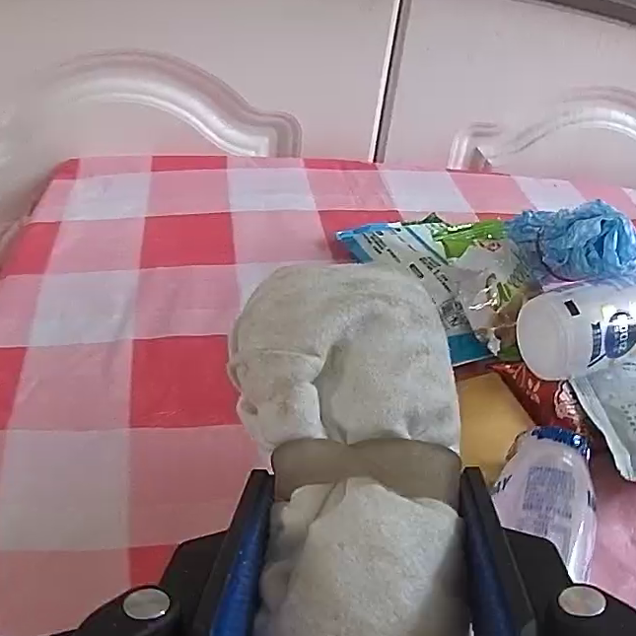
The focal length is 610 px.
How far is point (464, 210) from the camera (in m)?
0.42
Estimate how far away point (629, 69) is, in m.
0.45
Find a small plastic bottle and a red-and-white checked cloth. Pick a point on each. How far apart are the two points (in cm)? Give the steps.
Small plastic bottle: at (574, 329), depth ~ 24.6 cm
Red-and-white checked cloth: at (92, 441), depth ~ 23.2 cm
Gap across the image ~ 20.7 cm
Depth gap = 24.6 - 23.2 = 1.4 cm
Total distance = sqrt(gap across the image**2 + depth gap**2) = sqrt(20.7**2 + 1.4**2) = 20.7 cm
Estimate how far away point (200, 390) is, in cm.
26.3
